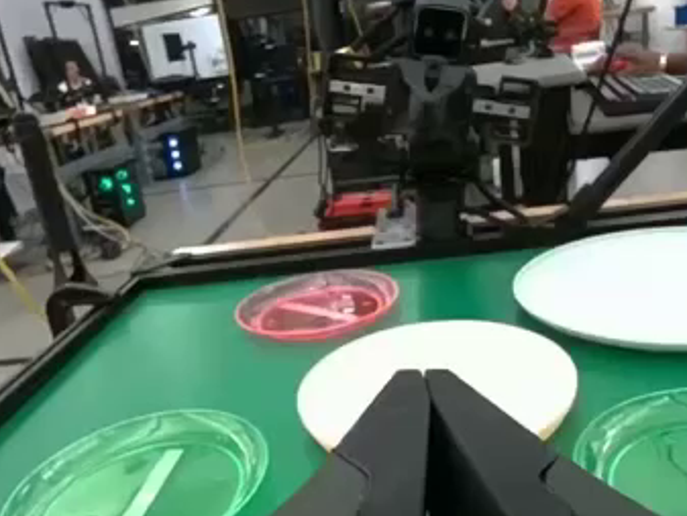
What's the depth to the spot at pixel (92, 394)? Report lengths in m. Approximately 0.562 metres
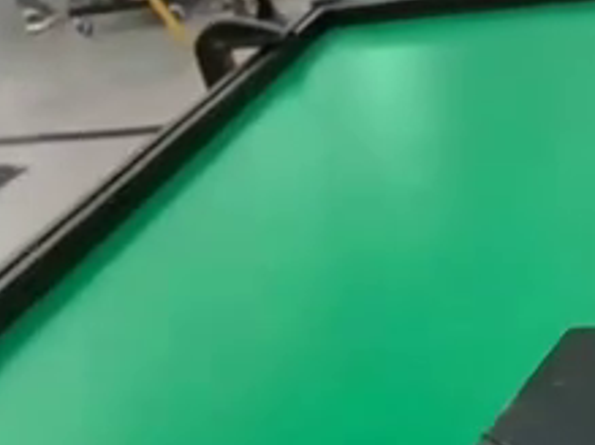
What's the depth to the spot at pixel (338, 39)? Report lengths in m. Approximately 0.733 metres
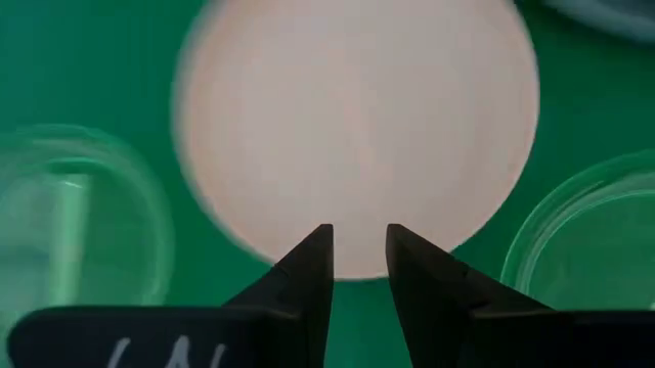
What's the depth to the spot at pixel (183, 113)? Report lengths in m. Approximately 0.199 metres
